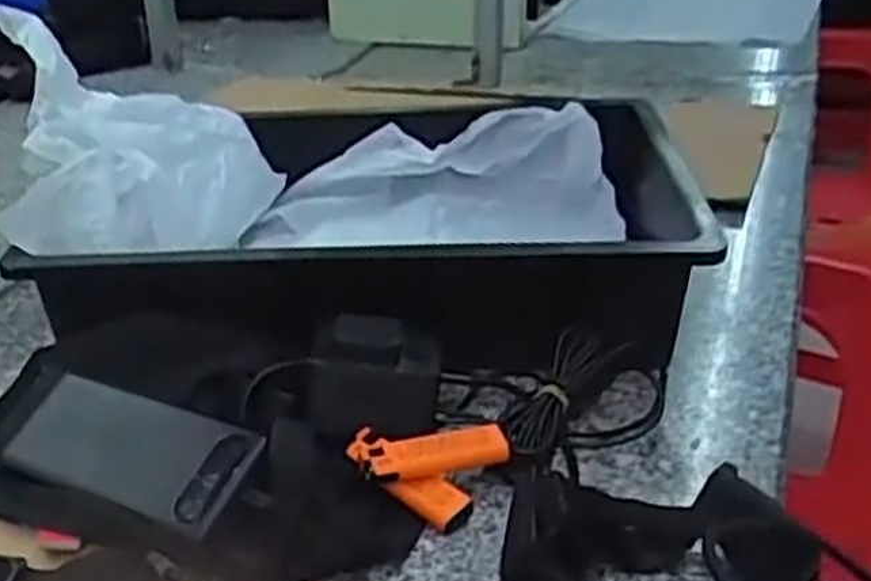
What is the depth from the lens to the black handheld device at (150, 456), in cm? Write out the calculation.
Edge pixels: (32, 413), (236, 491)
Physical size across the view ≈ 12.3 cm
Size in the image = sqrt((236 - 32)^2 + (491 - 413)^2) = 218 px
Focal length ≈ 990 px
Depth = focal length * physical size / size in the image = 990 * 12.3 / 218 = 55.9 cm
